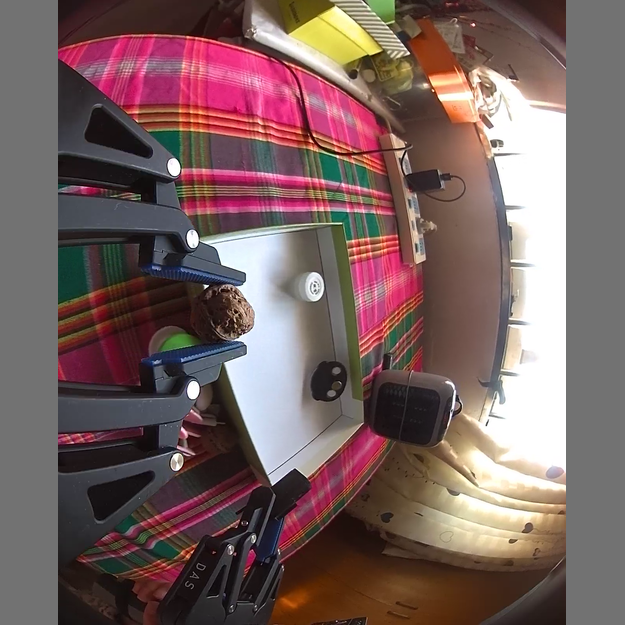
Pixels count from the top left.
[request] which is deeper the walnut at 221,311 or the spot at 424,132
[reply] the spot at 424,132
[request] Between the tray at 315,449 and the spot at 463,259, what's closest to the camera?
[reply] the tray at 315,449
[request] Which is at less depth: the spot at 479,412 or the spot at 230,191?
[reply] the spot at 230,191
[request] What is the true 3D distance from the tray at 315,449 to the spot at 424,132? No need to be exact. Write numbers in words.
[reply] seventy centimetres
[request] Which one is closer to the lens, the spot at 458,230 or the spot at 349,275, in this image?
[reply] the spot at 349,275
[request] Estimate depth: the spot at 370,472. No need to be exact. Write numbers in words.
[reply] forty-two centimetres
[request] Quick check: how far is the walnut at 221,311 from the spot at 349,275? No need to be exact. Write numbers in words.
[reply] sixteen centimetres
